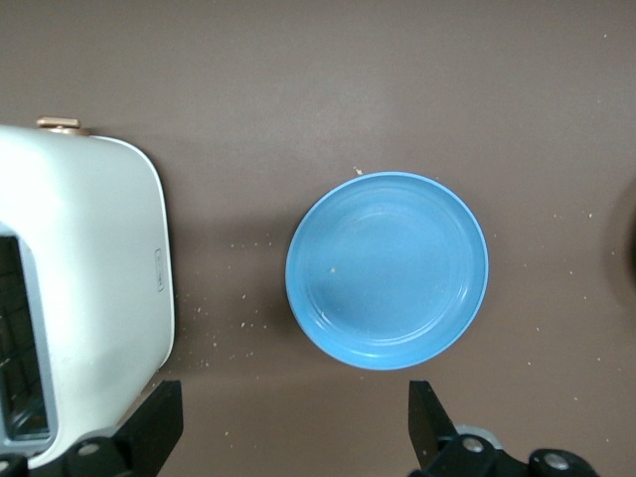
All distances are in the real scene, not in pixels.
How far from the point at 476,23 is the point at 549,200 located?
190mm

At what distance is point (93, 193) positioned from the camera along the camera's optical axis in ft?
0.79

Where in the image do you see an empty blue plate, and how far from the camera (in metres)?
(388,268), 0.392 metres

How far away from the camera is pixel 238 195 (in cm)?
37.4

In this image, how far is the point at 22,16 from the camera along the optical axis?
333 mm

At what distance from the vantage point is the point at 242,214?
37.8cm

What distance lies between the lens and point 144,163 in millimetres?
336

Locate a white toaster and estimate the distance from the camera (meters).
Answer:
(88, 287), 0.229 meters

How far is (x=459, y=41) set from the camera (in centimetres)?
36.1

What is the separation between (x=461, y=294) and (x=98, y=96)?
0.40 m

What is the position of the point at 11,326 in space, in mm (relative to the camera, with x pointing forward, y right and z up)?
(237, -192, -52)

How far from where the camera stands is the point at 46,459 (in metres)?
0.23

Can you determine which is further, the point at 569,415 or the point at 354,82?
the point at 569,415

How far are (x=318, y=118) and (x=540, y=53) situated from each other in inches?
8.81

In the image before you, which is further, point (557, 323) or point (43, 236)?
point (557, 323)

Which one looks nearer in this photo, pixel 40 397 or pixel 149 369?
pixel 40 397

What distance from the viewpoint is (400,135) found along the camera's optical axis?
374mm

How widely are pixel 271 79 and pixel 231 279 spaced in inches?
7.78

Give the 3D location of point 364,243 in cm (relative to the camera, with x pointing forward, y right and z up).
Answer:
(38.5, 4.2, -0.1)
